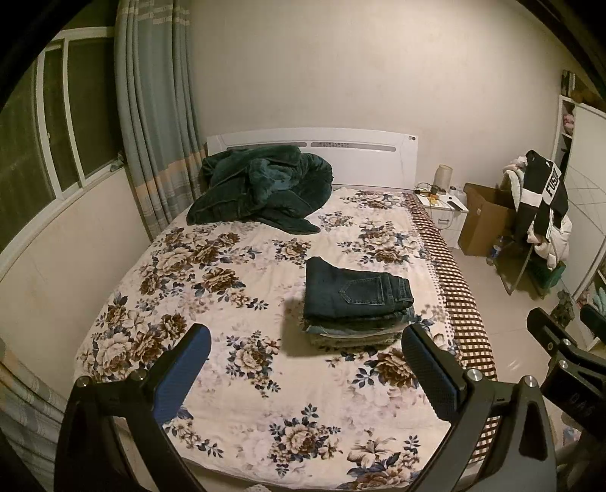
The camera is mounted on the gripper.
In terms of distance from the camera, does the spot at x=227, y=179 exceed the folded pants at x=355, y=296?
yes
What depth does the camera see the spot at x=302, y=226 at?
47.6 inches
please estimate depth for the spot at x=492, y=270
60.8 inches
For the spot at x=163, y=193 and the spot at x=357, y=394, which is farther from the camera?
the spot at x=163, y=193
please estimate depth for the spot at x=136, y=175
43.4 inches
distance from camera to the spot at x=110, y=268?
41.1 inches
